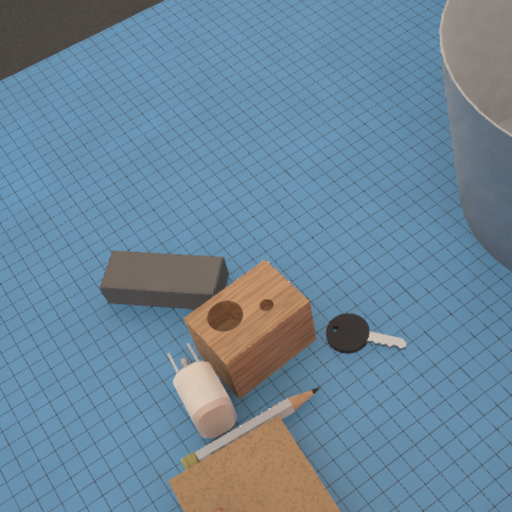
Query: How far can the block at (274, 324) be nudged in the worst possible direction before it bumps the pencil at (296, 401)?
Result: 17mm
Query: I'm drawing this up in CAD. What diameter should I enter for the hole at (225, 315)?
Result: 21mm
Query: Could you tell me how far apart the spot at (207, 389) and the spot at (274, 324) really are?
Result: 51mm
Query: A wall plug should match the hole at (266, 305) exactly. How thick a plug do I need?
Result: 8mm
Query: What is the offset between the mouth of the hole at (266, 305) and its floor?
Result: 8mm
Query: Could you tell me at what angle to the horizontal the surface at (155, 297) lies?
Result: 90°
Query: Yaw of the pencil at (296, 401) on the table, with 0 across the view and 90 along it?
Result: 29°
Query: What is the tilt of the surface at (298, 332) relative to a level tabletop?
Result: 90°
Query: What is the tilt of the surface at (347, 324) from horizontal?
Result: 0°
